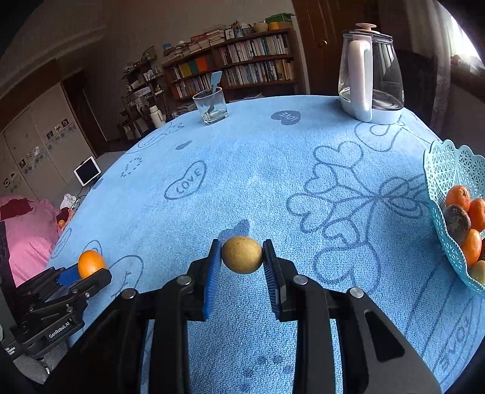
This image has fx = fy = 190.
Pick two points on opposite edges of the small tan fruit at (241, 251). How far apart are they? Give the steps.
Physical size ≈ 2.5 cm
Edge pixels: (240, 235), (243, 274)
Size in pixels = √((243 − 240)² + (274 − 235)²) = 39 px
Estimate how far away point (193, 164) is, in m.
0.29
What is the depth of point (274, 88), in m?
1.63
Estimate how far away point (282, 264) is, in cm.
8.9
